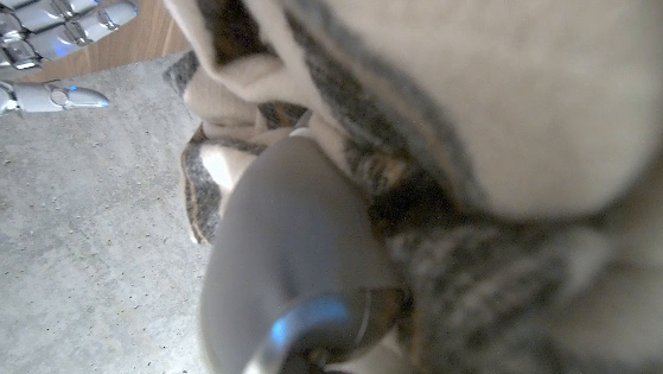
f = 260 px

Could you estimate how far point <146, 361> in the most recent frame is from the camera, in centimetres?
~68.1 centimetres
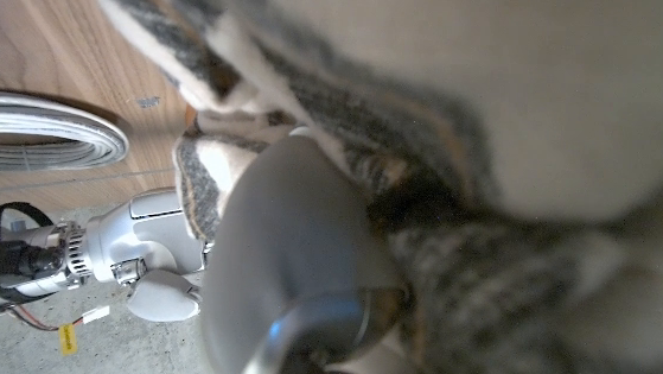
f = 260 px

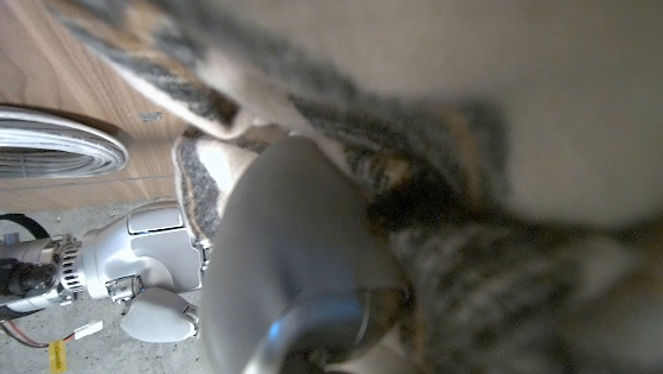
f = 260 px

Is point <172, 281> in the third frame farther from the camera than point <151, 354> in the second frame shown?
no
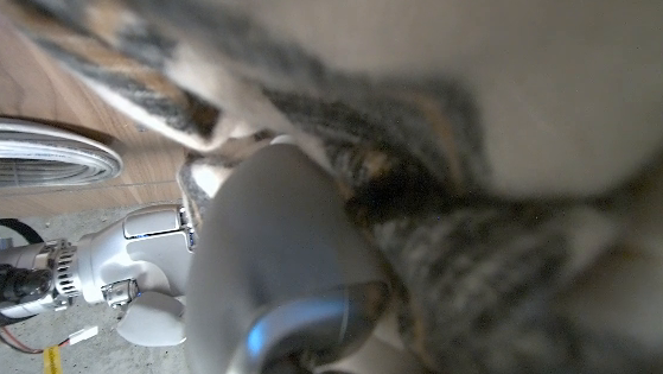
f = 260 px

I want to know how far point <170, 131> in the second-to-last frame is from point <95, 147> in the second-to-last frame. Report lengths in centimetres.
~6.8 centimetres
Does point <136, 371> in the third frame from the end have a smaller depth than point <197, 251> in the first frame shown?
yes
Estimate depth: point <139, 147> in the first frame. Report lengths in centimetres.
~72.4 centimetres
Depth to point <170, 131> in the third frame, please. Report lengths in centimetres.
~30.8 centimetres
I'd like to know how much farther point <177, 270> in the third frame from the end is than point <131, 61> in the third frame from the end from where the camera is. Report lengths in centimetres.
~7.0 centimetres
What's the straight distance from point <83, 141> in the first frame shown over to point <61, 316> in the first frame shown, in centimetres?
~37.5 centimetres
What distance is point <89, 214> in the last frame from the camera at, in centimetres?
~60.7 centimetres
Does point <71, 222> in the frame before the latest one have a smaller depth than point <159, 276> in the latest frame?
no
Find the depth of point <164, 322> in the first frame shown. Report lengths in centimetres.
~71.2 centimetres
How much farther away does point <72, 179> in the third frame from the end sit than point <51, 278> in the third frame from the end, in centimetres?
~18.6 centimetres
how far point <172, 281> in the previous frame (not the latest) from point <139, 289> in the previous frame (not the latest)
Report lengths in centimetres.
~2.8 centimetres
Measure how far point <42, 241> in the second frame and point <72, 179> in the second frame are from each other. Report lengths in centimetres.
~23.7 centimetres
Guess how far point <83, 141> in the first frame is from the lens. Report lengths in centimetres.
~66.4 centimetres
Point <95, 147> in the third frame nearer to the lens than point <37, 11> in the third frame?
no
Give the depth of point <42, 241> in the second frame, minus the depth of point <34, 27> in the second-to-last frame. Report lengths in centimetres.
9.9 centimetres
